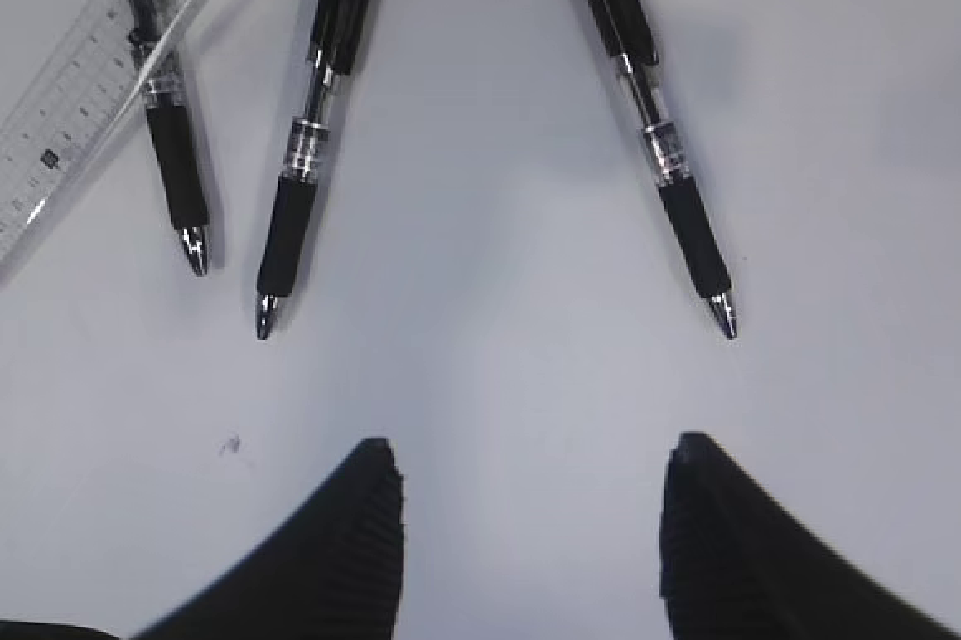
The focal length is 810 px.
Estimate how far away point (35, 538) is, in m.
0.29
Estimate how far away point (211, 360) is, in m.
0.28
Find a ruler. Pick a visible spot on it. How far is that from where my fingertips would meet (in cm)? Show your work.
Where the fingertips would meet: pixel (525, 459), depth ≈ 12.1 cm
Ruler: pixel (90, 80), depth ≈ 25.7 cm
Ahead = object depth − fingertip depth = 25.7 − 12.1 = 13.6 cm
Right of the fingertips ≈ -13.7 cm
Down from the fingertips ≈ -9.1 cm
Straight-line distance = √(ahead² + right² + down²) = √(13.6² + (-13.7)² + (-9.1)²) = 21.3 cm
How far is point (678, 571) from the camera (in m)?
0.11
